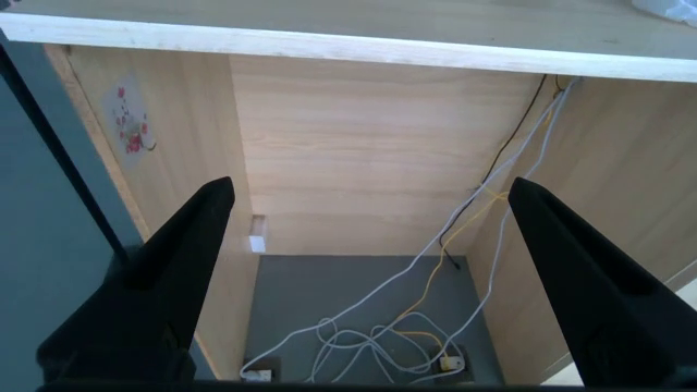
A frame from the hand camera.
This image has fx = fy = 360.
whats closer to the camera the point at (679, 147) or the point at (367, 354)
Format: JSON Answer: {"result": "point at (679, 147)"}
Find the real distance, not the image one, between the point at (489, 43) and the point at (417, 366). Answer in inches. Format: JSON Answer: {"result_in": 38.0}
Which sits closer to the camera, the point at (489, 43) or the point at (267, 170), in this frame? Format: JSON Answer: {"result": "point at (489, 43)"}
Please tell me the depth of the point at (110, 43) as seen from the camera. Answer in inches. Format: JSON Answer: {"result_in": 9.9}
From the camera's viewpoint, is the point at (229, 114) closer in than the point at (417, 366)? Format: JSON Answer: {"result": true}
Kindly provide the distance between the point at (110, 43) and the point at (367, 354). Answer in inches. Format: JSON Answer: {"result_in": 38.7}
